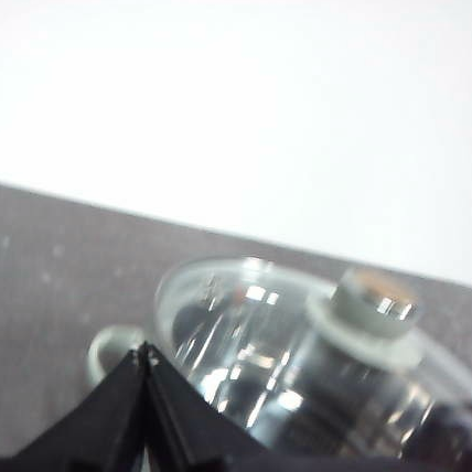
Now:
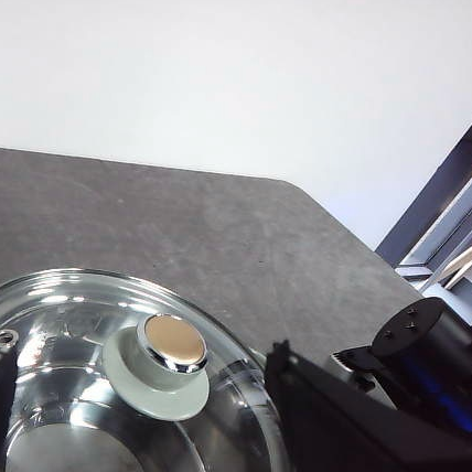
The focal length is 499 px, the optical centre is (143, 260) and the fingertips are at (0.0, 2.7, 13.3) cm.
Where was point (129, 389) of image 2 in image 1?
[340, 331]
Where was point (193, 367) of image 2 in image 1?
[406, 314]
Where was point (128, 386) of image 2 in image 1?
[339, 329]
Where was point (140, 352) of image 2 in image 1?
[351, 302]
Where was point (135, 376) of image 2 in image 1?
[346, 322]
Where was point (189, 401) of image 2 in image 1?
[401, 353]
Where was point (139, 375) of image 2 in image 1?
[350, 321]
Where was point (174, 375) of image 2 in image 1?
[389, 319]
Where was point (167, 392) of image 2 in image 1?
[378, 337]
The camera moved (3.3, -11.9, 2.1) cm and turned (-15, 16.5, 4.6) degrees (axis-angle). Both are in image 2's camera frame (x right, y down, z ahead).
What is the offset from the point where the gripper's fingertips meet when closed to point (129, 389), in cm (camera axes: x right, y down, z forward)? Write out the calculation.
Same point in image 1: (340, 331)
Lens distortion: small
With the camera's turn undone = (340, 331) rotated by (15, -16.5, -4.6) degrees = (186, 189)
Disparity in y = 189 − 389 = -200 px
Pixels from centre = 189 − 260 = -71 px
Depth = (focal length × move down − pixels from centre × move ahead) ÷ disparity = (499 × (-11.9) − (-71) × 2.1) ÷ (-200) = (-5938.1 − (-149.1)) ÷ (-200) = -5789 ÷ (-200) = 28.9 cm
Right of the camera = (x − centre x) × depth ÷ focal length = (129 − 143) × 28.9 ÷ 499 = -0.8 cm
Down from the camera = (y − centre y) × depth ÷ focal length = (389 − 260) × 28.9 ÷ 499 = 7.5 cm
From the fingertips = (right, down, depth) − fingertips = (-0.8, 7.5, 28.9) − (0.0, 2.7, 13.3) = (-0.8, 4.8, 15.6) cm
Between the fingers? no
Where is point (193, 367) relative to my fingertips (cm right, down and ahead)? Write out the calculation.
Same point in image 1: (406, 314)
Lens distortion: small
With the camera's turn undone = (406, 314) rotated by (15, -16.5, -4.6) degrees = (242, 169)
Disparity in y = 169 − 367 = -198 px
Pixels from centre = 169 − 260 = -91 px
Depth = (focal length × move down − pixels from centre × move ahead) ÷ disparity = (499 × (-11.9) − (-91) × 2.1) ÷ (-198) = (-5938.1 − (-191.1)) ÷ (-198) = -5747 ÷ (-198) = 29.0 cm
Right of the camera = (x − centre x) × depth ÷ focal length = (193 − 143) × 29.0 ÷ 499 = 2.9 cm
Down from the camera = (y − centre y) × depth ÷ focal length = (367 − 260) × 29.0 ÷ 499 = 6.2 cm
From the fingertips = (right, down, depth) − fingertips = (2.9, 6.2, 29.0) − (0.0, 2.7, 13.3) = (2.9, 3.5, 15.7) cm
Between the fingers? no
